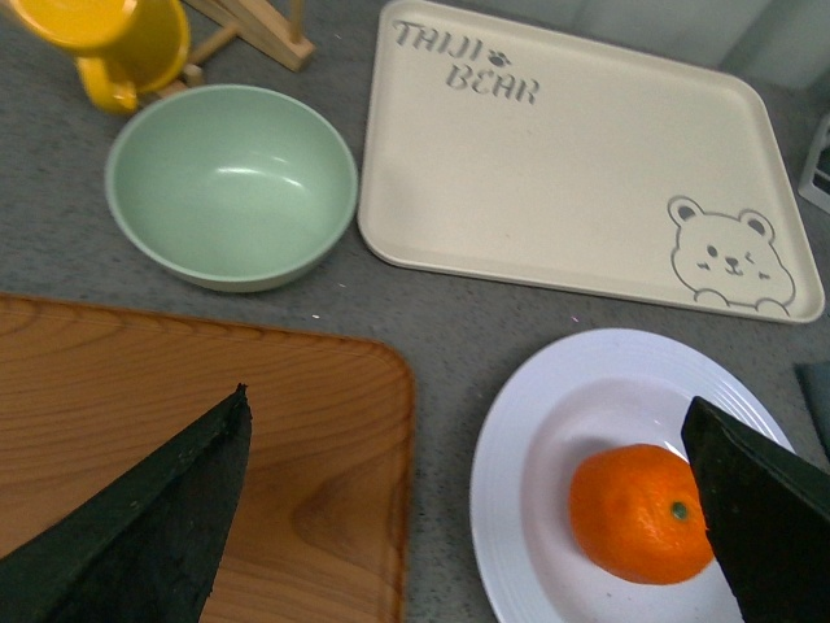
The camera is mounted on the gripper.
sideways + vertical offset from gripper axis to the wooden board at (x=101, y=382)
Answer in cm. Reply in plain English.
Aligning the claw with the wooden board at (x=101, y=382) in gripper coordinates takes 17.6cm left and 9.9cm down.
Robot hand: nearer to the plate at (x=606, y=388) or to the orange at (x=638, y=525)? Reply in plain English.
From the fingertips, the nearer of the plate at (x=606, y=388) and the orange at (x=638, y=525) is the orange.
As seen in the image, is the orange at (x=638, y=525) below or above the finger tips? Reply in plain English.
The orange at (x=638, y=525) appears below the finger tips in the image.
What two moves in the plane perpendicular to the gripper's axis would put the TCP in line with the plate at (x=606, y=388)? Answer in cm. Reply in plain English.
The in-plane displacement from the gripper axis to the plate at (x=606, y=388) amounts to 11.1cm right and 13.3cm down.
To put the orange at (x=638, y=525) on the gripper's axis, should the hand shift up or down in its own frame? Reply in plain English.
To aim directly at the orange at (x=638, y=525), the end effector must shift, in its own frame, down.
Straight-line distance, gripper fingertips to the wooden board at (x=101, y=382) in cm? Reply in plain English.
Straight-line range from the fingertips to the wooden board at (x=101, y=382): 24.7cm.
